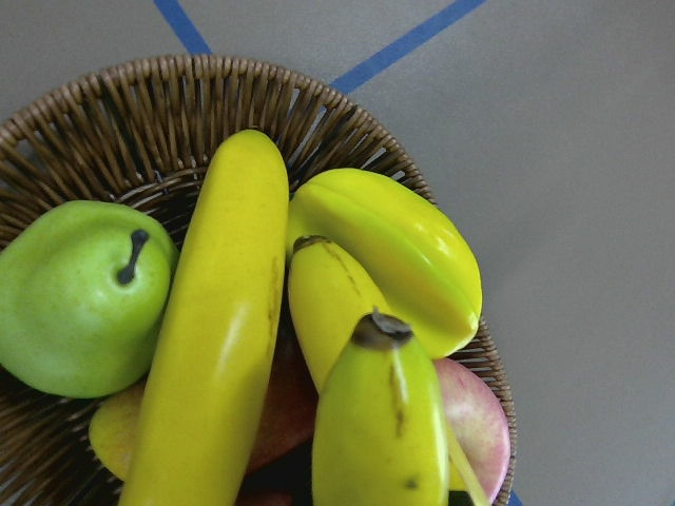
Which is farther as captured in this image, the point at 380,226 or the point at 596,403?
the point at 596,403

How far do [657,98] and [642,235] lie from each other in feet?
0.343

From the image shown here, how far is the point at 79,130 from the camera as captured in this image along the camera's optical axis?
0.201m

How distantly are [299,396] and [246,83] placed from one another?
5.42 inches

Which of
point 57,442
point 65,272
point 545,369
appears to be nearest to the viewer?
point 65,272

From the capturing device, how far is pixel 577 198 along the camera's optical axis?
34.0 centimetres

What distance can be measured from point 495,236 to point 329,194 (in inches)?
6.12

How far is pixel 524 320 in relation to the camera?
32.6 centimetres

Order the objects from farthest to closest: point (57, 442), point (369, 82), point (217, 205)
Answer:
point (369, 82), point (57, 442), point (217, 205)

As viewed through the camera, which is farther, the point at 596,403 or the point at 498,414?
the point at 596,403

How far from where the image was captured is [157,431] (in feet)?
0.476

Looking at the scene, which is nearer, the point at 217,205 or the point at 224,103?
the point at 217,205

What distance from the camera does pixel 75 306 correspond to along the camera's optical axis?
0.507ft

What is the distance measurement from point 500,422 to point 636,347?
20.7 cm

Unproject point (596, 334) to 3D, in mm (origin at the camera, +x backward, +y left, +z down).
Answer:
(-350, -186, 60)

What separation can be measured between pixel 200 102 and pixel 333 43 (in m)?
0.094

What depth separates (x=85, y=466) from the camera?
0.209m

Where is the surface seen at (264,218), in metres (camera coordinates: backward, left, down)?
(-0.180, 0.027, -0.012)

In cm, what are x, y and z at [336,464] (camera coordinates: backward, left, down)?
(-12.3, 0.0, 5.4)

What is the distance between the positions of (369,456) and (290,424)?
58 mm

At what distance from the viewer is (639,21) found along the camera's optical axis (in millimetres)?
358

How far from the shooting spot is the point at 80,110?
195 millimetres

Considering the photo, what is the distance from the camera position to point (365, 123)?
23.8 cm
